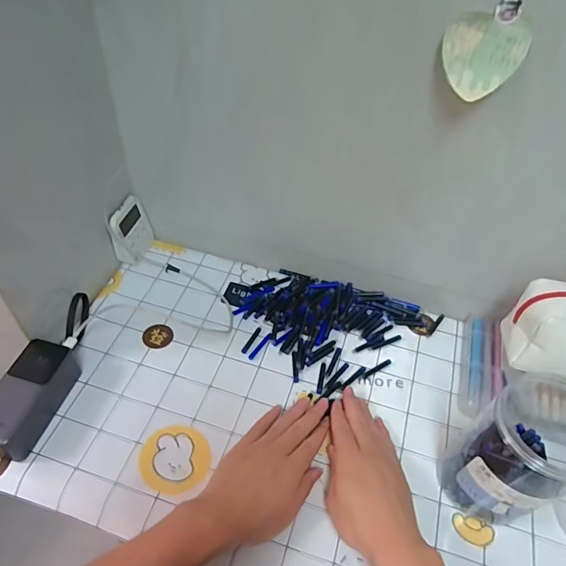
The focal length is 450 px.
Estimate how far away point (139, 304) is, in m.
0.590
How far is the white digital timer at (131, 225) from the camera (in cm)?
66.0
